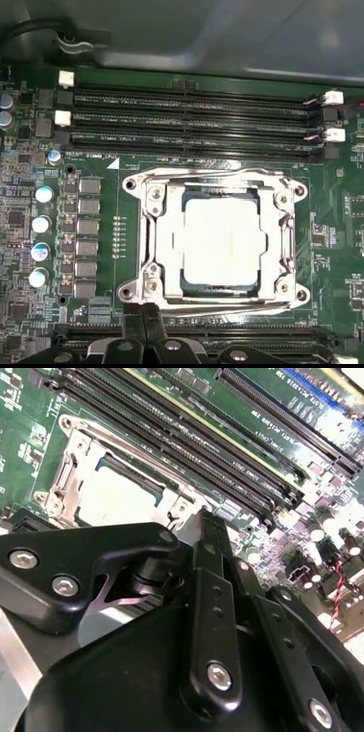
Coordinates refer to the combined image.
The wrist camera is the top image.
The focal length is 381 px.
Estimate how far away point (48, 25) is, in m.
0.165
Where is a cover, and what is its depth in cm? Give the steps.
Position in the image: (214, 182)
Edges: (139, 241), (293, 243)
Size in the image = √((293 − 139)² + (243 − 241)²) = 154 px
Actual size ≈ 8.2 cm
Depth = focal length × actual size ÷ size in the image = 381 × 8.2 ÷ 154 = 20.3 cm
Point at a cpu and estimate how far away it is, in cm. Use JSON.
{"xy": [222, 239], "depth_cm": 19.4}
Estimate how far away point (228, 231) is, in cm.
19.5
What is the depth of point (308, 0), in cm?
14.1
